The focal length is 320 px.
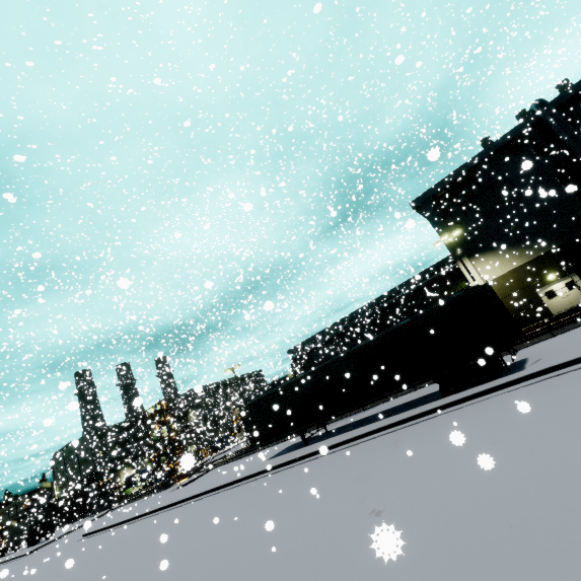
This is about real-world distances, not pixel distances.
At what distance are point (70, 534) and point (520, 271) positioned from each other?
180 ft

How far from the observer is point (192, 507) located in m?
17.9

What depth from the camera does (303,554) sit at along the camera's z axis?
649 centimetres

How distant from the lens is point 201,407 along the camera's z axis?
75.8 m

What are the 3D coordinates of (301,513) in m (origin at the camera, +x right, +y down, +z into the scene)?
(0.31, 6.05, 8.85)

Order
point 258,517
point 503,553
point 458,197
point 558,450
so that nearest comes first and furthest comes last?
1. point 503,553
2. point 558,450
3. point 258,517
4. point 458,197

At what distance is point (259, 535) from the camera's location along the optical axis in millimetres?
8711

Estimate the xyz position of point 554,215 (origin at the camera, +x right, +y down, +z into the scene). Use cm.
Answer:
(2260, -643, 2747)

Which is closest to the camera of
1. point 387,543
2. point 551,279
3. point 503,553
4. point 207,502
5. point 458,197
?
point 387,543

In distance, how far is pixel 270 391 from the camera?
66.2 ft

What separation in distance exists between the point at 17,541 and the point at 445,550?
72.1 meters

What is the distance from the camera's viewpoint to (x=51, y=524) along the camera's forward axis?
4746cm

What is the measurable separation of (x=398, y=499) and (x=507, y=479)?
224cm

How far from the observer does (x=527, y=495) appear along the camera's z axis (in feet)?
16.3

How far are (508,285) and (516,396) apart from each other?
23.2 m

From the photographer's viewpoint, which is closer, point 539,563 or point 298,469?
point 539,563

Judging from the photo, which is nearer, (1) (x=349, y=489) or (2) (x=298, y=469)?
(1) (x=349, y=489)

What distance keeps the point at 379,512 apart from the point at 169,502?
20.8 meters

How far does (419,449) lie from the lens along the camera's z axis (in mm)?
9595

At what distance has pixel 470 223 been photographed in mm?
31213

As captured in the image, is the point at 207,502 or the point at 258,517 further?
the point at 207,502

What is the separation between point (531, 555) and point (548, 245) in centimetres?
3158

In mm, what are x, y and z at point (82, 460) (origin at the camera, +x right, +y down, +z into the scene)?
(-46136, 37857, 72977)
